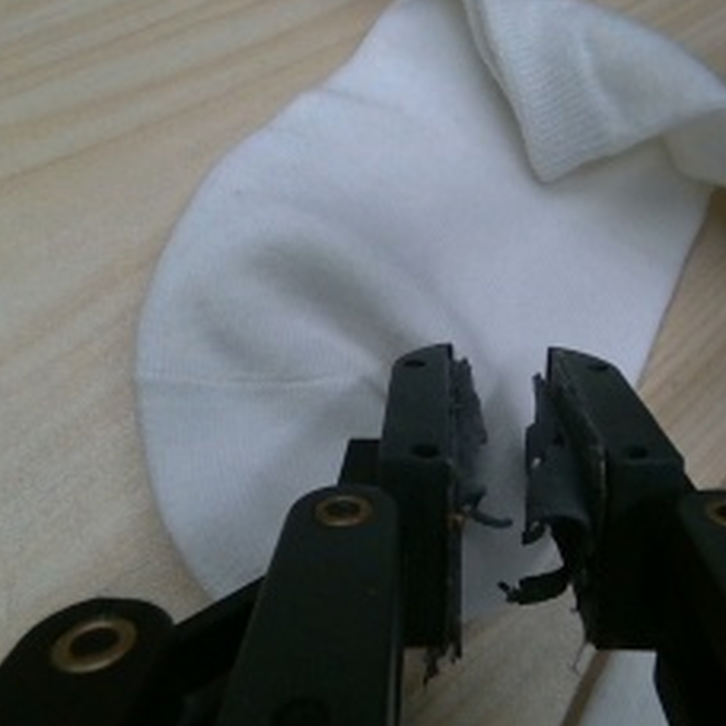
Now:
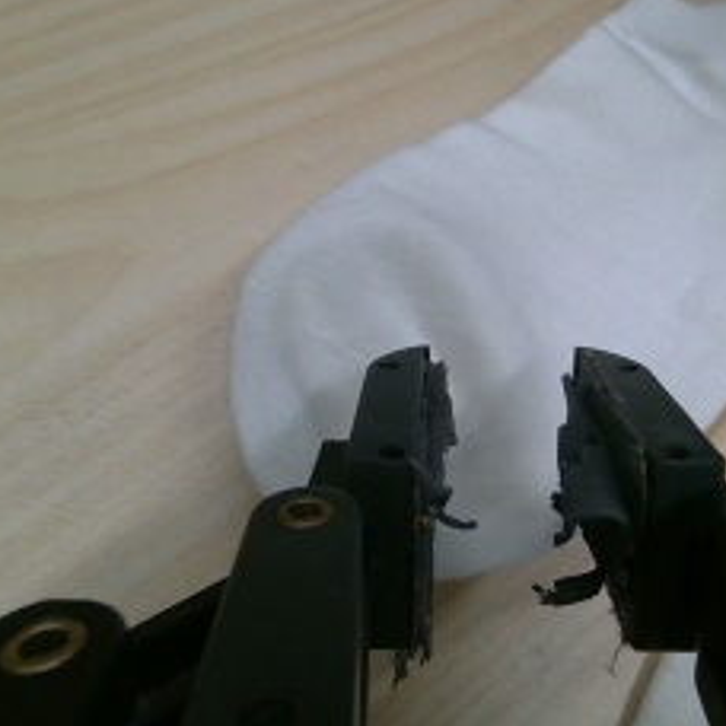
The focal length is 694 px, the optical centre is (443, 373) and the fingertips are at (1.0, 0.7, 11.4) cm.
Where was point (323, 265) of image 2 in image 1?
[212, 263]
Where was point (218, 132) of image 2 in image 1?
[91, 122]
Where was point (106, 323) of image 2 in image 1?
out of view
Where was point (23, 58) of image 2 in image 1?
out of view
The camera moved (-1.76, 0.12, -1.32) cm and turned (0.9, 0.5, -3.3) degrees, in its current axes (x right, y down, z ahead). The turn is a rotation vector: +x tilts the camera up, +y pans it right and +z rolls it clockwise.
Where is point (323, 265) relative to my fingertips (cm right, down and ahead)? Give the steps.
Match in image 1: (212, 263)
Lens distortion: small
Corrected for the turn = (212, 263) rotated by (-0.9, -0.5, 3.3) degrees = (212, 261)
Shift in x = 212 - 323 = -111 px
Pixels from centre = 212 - 443 = -231 px
Depth = (focal length · move right - pixels from centre · move ahead) / shift = (694 · (-1.76) - (-231) · (-1.32)) / (-111) = (-1221.44 - 304.92) / (-111) = -1526.36 / (-111) = 13.8 cm
Right of the camera = (x - centre x) · depth / focal length = (323 - 443) · 13.8 / 694 = -2.4 cm
Down from the camera = (y - centre y) · depth / focal length = (265 - 373) · 13.8 / 694 = -2.1 cm
Offset = (right, down, depth) - fingertips = (-2.4, -2.1, 13.8) - (1.0, 0.7, 11.4) = (-3.4, -2.8, 2.4) cm
Would the fingertips close on that exact spot? no
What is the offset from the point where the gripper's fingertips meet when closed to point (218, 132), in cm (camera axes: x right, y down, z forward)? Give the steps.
Match in image 1: (91, 122)
Lens distortion: small
Corrected for the turn = (91, 122) rotated by (-0.9, -0.5, 3.3) degrees = (100, 113)
Shift in x = 100 - 218 = -118 px
Pixels from centre = 100 - 443 = -343 px
Depth = (focal length · move right - pixels from centre · move ahead) / shift = (694 · (-1.76) - (-343) · (-1.32)) / (-118) = (-1221.44 - 452.76) / (-118) = -1674.2 / (-118) = 14.2 cm
Right of the camera = (x - centre x) · depth / focal length = (218 - 443) · 14.2 / 694 = -4.6 cm
Down from the camera = (y - centre y) · depth / focal length = (132 - 373) · 14.2 / 694 = -4.9 cm
Offset = (right, down, depth) - fingertips = (-4.6, -4.9, 14.2) - (1.0, 0.7, 11.4) = (-5.6, -5.6, 2.8) cm
Would the fingertips close on that exact spot? no
